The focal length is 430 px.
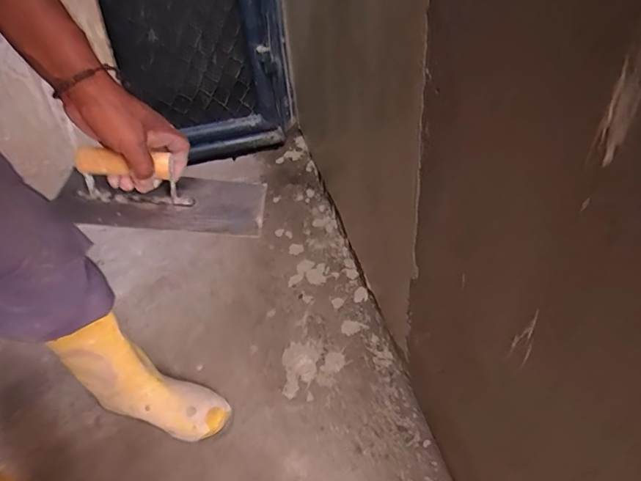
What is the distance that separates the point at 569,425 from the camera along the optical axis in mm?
373

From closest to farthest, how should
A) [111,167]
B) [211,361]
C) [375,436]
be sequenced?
[111,167] → [375,436] → [211,361]

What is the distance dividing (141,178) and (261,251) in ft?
2.389

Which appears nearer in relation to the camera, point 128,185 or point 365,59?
point 128,185

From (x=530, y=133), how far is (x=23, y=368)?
1099mm

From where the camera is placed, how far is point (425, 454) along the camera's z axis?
0.760m

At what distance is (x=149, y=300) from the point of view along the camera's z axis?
1101 millimetres

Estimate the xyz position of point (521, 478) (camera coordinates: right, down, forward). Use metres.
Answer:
(0.212, 0.252, 0.458)

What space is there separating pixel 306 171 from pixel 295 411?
80.7 cm

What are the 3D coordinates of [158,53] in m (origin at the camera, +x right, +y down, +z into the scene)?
(-0.518, -0.597, 1.384)

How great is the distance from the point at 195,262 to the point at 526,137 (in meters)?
0.933

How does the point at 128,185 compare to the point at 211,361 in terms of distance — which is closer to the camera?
the point at 128,185

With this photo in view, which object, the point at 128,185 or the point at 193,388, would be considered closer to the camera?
the point at 128,185

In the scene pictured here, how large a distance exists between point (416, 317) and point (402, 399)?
0.702 ft

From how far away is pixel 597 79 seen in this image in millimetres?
293

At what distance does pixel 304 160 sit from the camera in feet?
4.722

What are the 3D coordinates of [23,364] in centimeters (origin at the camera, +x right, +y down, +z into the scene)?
(-66.5, 27.9, 97.0)

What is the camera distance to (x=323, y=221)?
1260 mm

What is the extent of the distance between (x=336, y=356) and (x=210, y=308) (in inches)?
13.29

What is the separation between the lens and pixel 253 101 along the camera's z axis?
1521mm

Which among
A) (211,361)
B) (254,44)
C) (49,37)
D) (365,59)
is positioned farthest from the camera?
(254,44)

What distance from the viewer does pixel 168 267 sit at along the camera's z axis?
3.852ft

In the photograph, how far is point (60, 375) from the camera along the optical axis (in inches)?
36.50
